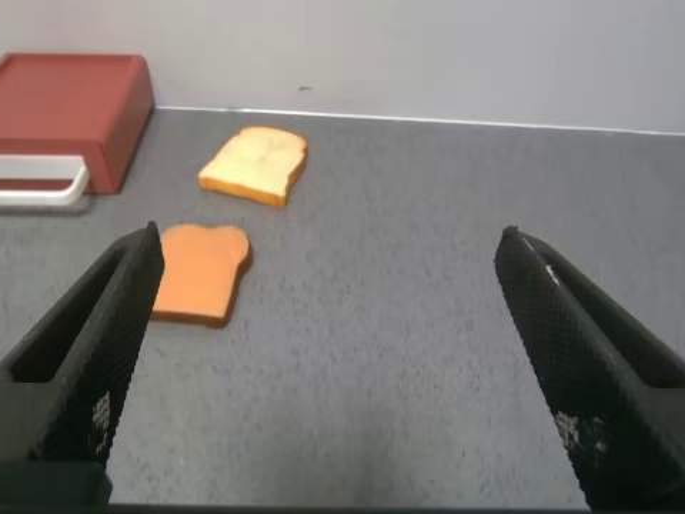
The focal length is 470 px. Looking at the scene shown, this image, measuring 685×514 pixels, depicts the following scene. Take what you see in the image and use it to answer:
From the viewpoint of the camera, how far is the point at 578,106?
1.884 feet

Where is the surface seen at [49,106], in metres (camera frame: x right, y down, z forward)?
(-0.325, -0.167, 0.481)

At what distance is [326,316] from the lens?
42.1 centimetres

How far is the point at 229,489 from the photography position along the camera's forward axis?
0.327 m

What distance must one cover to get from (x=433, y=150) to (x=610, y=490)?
50.7 centimetres

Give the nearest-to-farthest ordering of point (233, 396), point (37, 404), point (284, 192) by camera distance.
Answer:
point (37, 404) < point (233, 396) < point (284, 192)

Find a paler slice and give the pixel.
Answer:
(254,163)

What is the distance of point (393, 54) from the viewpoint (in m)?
0.531

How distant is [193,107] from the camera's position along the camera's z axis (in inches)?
23.74

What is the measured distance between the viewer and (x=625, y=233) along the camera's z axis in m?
0.520

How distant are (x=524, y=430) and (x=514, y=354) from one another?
6.4cm

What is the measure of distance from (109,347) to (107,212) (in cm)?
43.9

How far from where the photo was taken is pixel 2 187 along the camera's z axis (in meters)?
0.465

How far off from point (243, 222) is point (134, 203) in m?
0.122

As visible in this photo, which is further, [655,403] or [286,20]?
[286,20]

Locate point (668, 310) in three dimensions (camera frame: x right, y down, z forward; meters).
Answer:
(0.306, 0.051, 0.469)

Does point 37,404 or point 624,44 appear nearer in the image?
point 37,404

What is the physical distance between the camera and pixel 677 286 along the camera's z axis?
1.598ft
